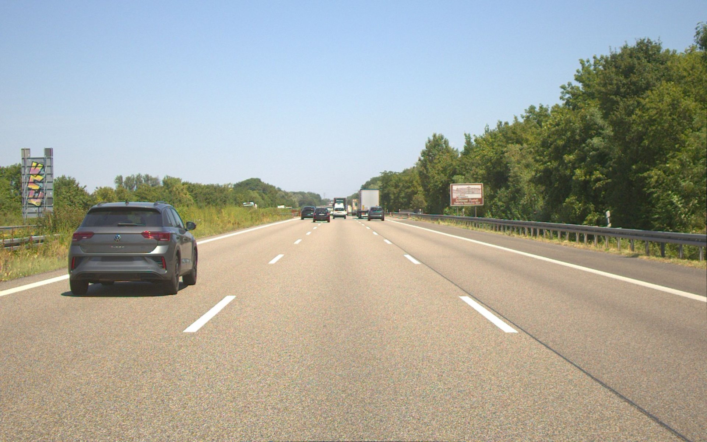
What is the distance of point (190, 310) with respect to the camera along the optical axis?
1787 cm

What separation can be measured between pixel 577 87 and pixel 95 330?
6147 centimetres

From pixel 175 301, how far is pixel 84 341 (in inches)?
220

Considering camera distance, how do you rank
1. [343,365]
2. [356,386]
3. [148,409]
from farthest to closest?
[343,365], [356,386], [148,409]

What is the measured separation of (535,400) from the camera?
975 cm

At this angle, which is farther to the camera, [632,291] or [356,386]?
[632,291]

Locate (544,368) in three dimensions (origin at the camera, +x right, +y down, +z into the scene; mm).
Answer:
(1795, 1399, 11712)

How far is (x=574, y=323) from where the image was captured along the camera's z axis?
1612 centimetres

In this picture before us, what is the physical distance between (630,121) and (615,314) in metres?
38.1

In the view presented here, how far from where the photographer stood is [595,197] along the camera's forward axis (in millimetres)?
64928

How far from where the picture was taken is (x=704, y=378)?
11143 millimetres

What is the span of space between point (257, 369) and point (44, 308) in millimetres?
7417

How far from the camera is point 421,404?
965 centimetres

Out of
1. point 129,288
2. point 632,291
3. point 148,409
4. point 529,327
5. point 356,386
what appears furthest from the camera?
point 632,291

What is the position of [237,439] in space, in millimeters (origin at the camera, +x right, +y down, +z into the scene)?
(-736, 1432, 8158)

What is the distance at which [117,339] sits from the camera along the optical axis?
14.1 meters

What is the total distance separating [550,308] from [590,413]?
911 centimetres

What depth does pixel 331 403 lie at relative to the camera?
31.7ft

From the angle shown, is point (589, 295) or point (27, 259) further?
point (27, 259)

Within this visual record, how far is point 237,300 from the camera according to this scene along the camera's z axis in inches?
769

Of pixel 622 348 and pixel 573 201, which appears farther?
pixel 573 201

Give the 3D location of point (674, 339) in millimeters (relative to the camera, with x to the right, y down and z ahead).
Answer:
(3646, 1374, 14208)

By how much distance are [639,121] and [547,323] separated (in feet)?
130
